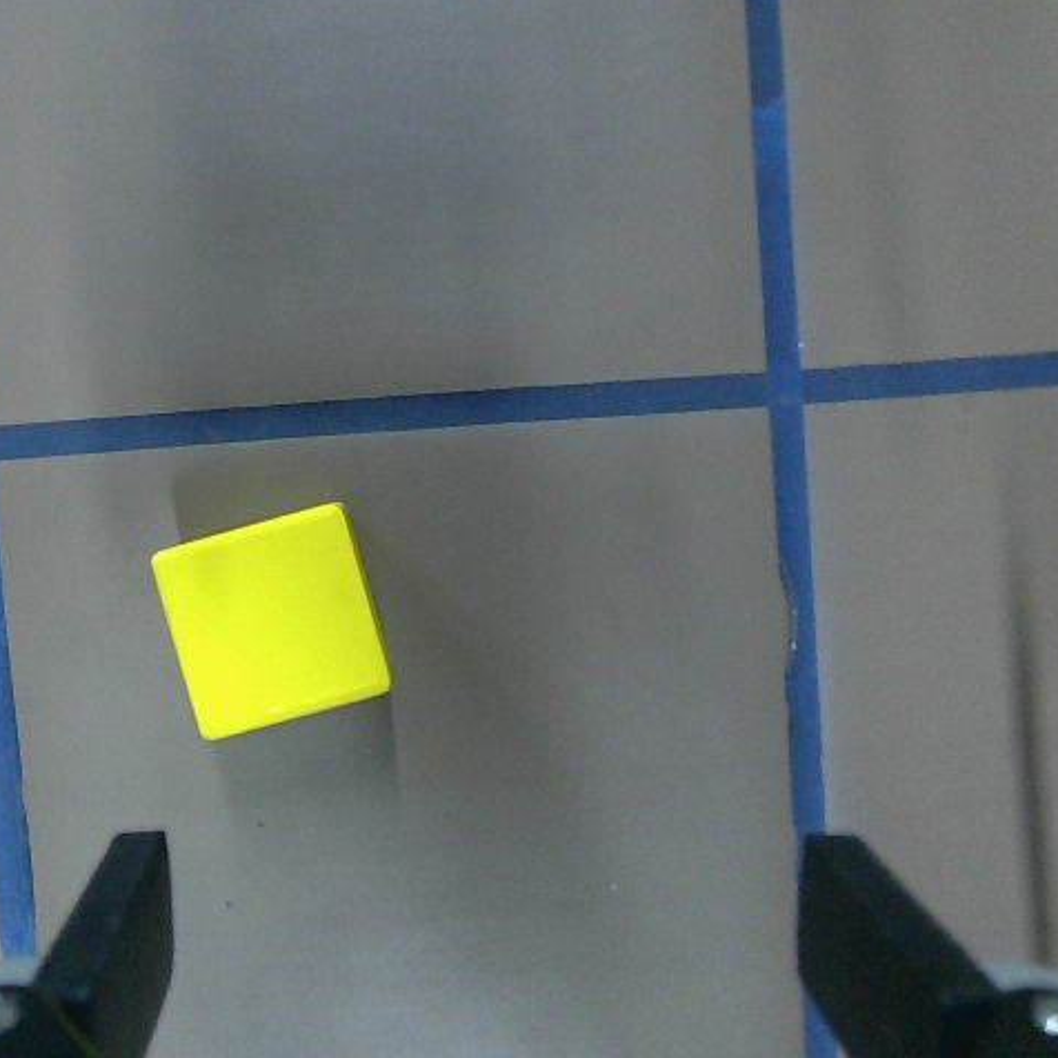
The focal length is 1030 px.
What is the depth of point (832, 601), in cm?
30.3
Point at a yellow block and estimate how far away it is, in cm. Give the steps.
Pixel: (272, 621)
Endpoints: (176, 648), (368, 595)
Size in the image = sqrt((368 - 176)^2 + (648 - 595)^2) = 199 px
Real size: about 4.8 cm
Depth = focal length * real size / size in the image = 1030 * 4.8 / 199 = 24.8 cm
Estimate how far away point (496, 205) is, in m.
0.30
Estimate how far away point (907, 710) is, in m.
0.30
